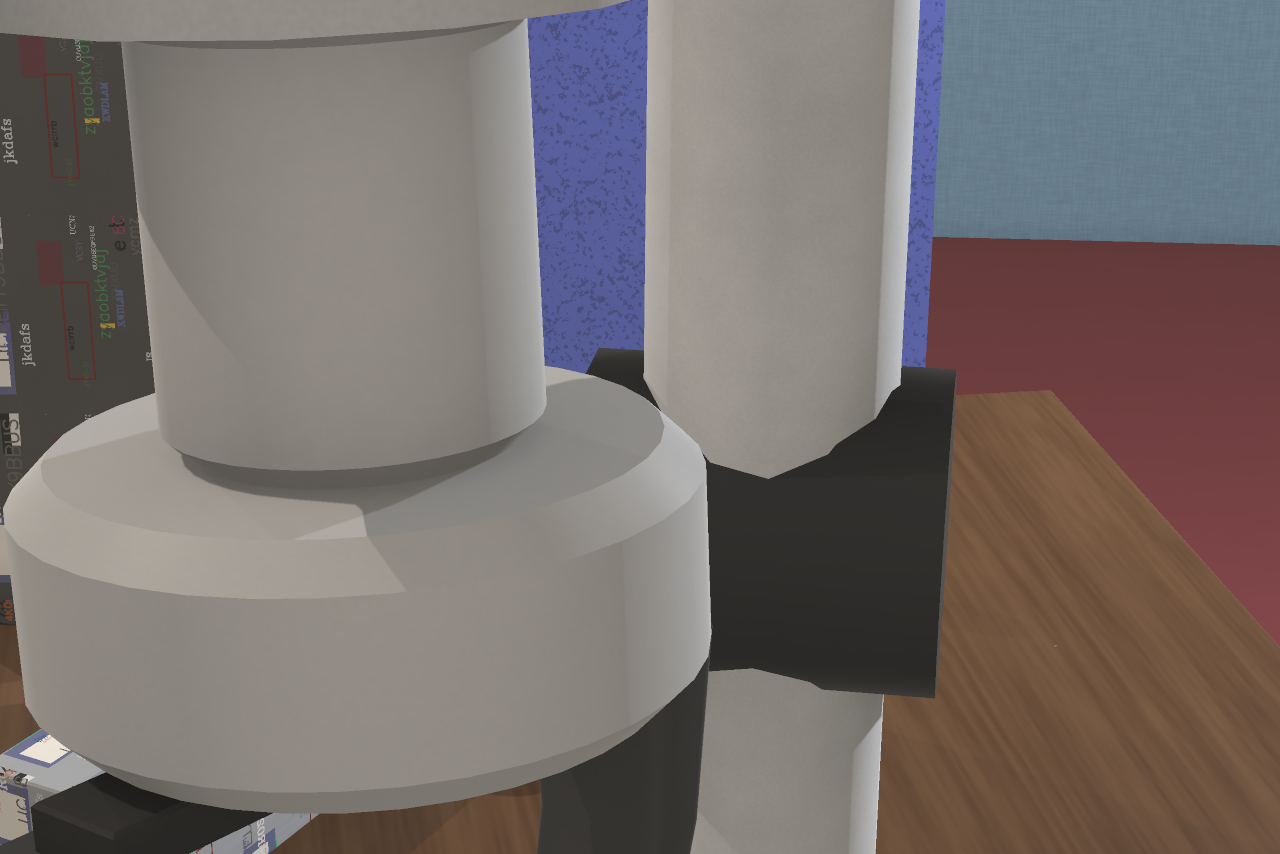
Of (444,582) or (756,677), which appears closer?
(444,582)

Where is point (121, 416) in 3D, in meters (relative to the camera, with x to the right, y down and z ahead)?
(-0.060, -0.001, 0.285)

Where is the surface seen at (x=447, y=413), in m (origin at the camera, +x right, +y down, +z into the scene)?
(-0.020, -0.001, 0.255)

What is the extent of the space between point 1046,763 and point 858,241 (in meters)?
0.39

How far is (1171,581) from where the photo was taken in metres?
1.16

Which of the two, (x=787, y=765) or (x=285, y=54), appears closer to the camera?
(x=285, y=54)

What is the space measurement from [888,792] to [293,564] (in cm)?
75.6

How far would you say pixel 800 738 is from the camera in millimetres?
721

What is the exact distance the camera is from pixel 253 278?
0.813 feet

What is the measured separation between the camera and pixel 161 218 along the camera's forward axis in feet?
0.83

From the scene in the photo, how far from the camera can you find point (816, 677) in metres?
0.71

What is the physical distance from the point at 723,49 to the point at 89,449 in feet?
1.31

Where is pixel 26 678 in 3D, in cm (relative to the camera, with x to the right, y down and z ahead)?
(-6.6, 2.7, 26.5)

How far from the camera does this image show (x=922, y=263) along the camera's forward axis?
1.65 m

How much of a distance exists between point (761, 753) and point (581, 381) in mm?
443

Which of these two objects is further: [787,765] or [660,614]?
[787,765]

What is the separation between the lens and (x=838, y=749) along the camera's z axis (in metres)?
0.73

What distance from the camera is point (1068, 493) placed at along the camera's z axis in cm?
125.0

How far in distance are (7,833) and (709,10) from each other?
38.1cm

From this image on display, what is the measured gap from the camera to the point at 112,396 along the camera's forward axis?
41.74 inches

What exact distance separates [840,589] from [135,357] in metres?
0.46
